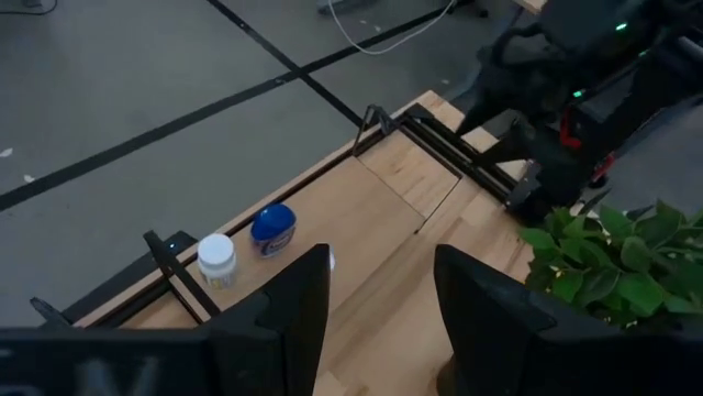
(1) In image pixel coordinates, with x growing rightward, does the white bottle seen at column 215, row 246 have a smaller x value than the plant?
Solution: Yes
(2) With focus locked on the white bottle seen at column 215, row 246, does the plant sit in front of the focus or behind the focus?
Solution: In front of the focus
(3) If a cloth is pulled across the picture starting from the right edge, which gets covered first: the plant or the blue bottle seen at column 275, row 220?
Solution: The plant
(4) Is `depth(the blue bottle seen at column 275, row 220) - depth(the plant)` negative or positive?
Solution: Positive
